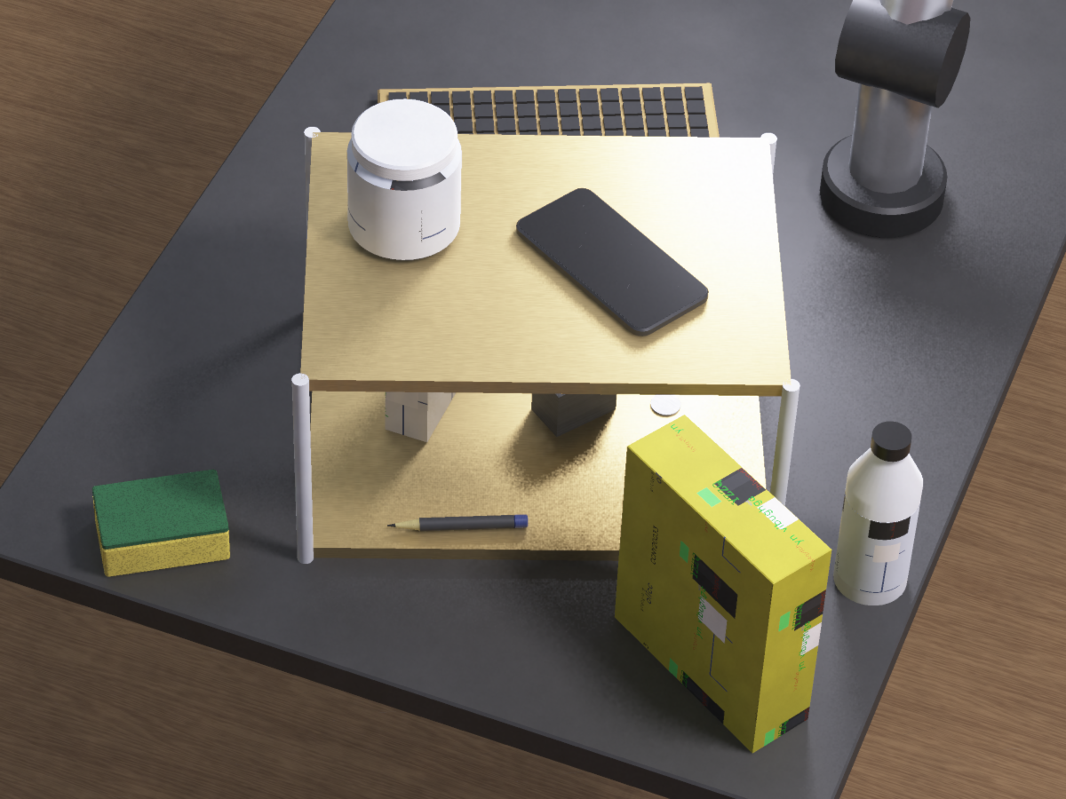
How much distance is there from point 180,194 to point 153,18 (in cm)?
33.2

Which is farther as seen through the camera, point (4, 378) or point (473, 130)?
point (4, 378)

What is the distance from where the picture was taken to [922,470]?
2.766m

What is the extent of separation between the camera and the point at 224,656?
11.778 feet

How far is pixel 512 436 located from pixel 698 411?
0.156 meters

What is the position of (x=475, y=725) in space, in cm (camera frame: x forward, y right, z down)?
(259.1, -4.4, 24.9)

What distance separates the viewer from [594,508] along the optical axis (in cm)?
271.0

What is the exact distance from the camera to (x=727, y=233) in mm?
2659

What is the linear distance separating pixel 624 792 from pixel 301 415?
1.041 meters

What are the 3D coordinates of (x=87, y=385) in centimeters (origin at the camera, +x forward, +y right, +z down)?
(280.4, -36.7, -1.1)

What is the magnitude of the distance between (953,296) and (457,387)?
1.830ft

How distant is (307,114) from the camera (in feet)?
9.988

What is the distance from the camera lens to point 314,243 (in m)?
2.638

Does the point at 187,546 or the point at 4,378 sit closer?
the point at 187,546

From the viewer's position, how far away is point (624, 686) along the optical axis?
2.600 metres

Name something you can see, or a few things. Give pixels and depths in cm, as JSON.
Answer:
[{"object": "bottle", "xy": [879, 518], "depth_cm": 259.2}, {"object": "pen", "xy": [465, 523], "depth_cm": 268.2}]

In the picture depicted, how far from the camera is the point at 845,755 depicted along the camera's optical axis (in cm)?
256.1
